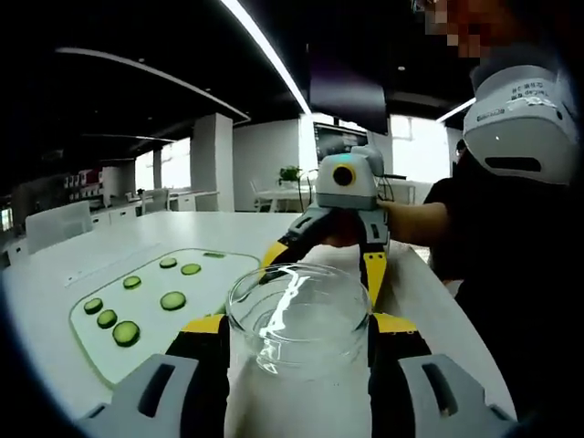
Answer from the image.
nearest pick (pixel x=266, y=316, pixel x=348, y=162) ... pixel x=266, y=316
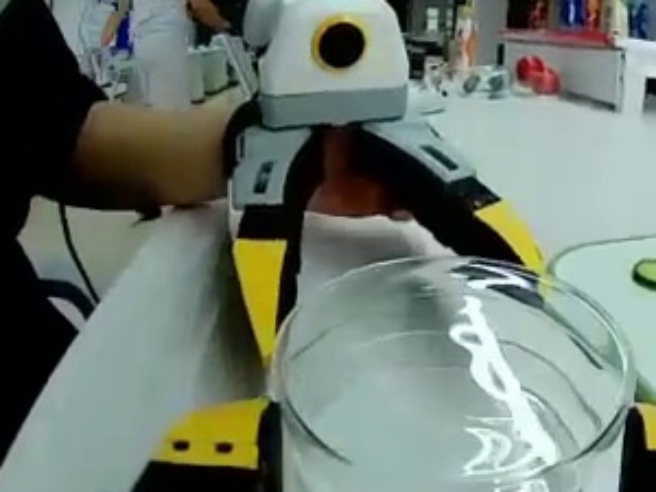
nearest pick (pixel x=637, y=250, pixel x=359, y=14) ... pixel x=359, y=14
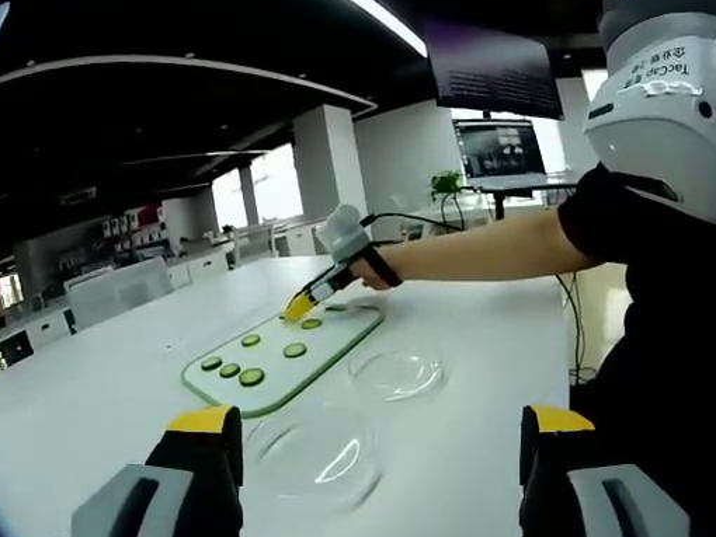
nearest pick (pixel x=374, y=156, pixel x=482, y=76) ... pixel x=482, y=76
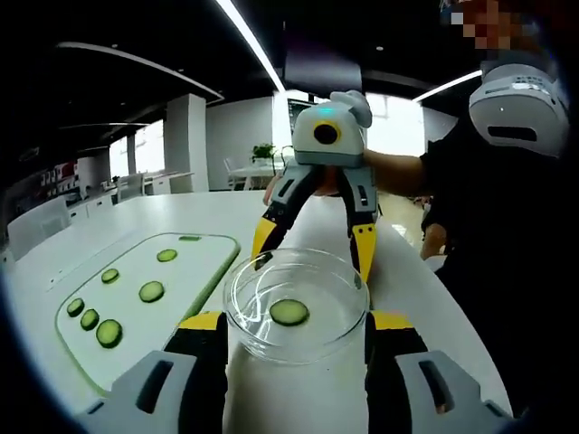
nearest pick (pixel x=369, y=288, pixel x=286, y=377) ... pixel x=286, y=377
